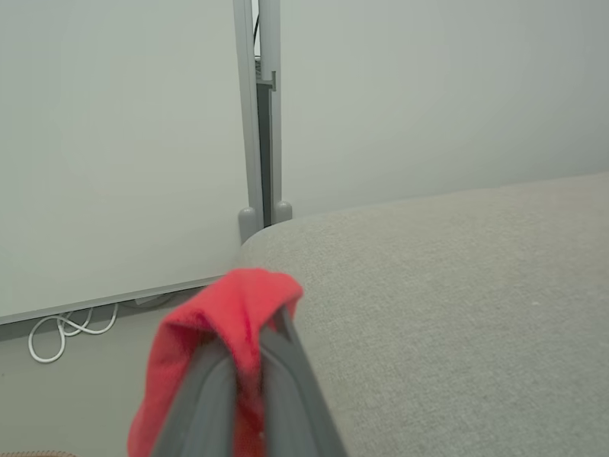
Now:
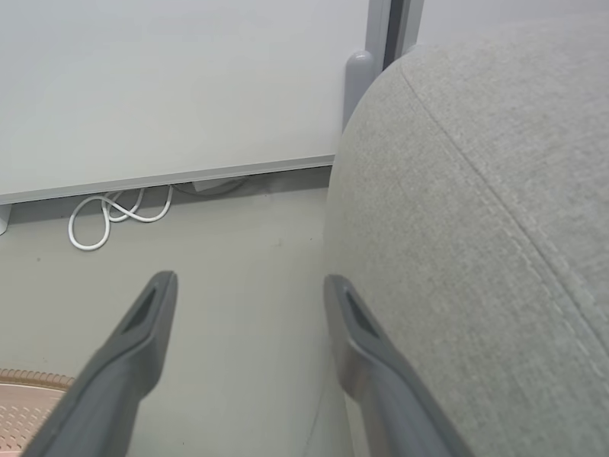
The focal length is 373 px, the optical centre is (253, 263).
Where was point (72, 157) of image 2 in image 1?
[35, 289]
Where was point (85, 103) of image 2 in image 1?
[49, 250]
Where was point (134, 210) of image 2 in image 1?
[85, 325]
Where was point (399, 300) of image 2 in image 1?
hidden
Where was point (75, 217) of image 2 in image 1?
[33, 335]
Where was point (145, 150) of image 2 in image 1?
[95, 280]
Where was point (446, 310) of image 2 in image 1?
hidden
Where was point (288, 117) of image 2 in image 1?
[203, 250]
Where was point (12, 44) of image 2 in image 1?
out of view
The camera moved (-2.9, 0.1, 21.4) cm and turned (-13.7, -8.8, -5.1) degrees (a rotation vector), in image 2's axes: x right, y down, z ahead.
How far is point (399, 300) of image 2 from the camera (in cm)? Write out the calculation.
In image 1: hidden, so can't triangulate
Depth ≈ 17.8 cm
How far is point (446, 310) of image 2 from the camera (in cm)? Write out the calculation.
In image 1: hidden, so can't triangulate
Depth ≈ 14.5 cm
